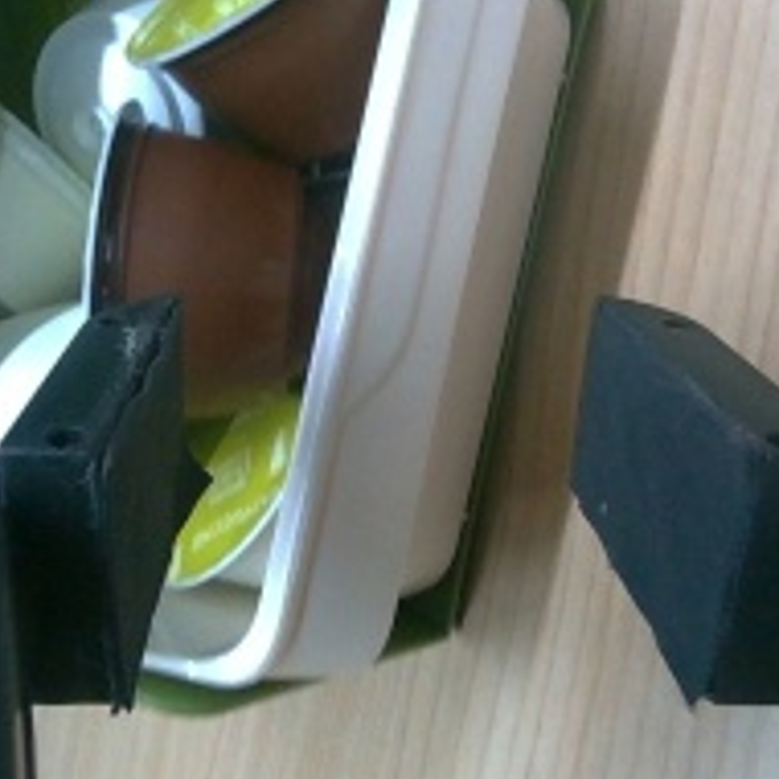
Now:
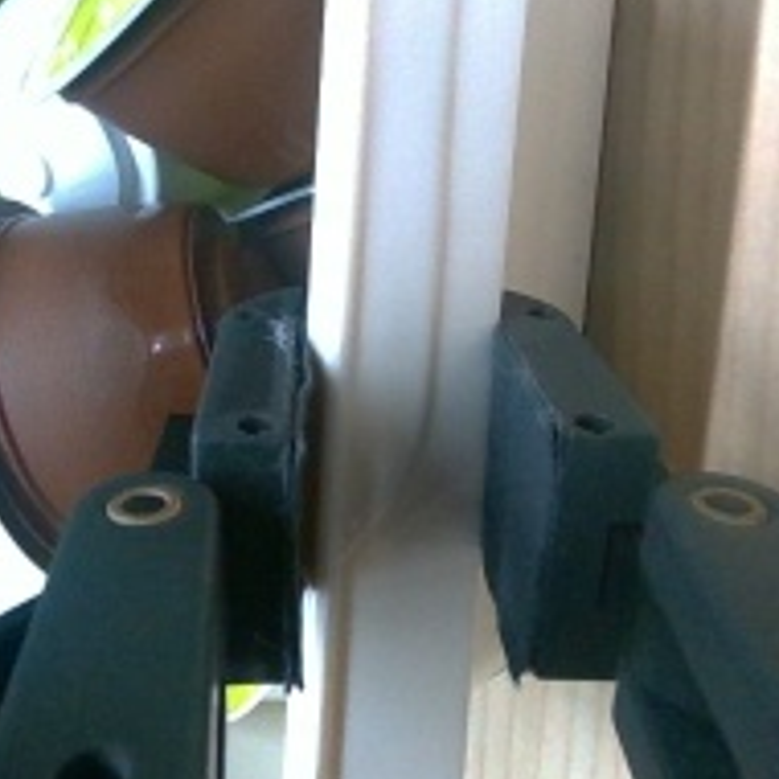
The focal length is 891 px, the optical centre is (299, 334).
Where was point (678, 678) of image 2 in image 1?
on the gripper
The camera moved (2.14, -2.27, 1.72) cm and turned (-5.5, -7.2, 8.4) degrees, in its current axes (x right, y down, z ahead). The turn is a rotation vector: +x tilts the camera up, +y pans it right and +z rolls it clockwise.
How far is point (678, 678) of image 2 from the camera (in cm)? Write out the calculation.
In image 1: it moves with the camera, so can't triangulate
Estimated depth ≈ 6.8 cm
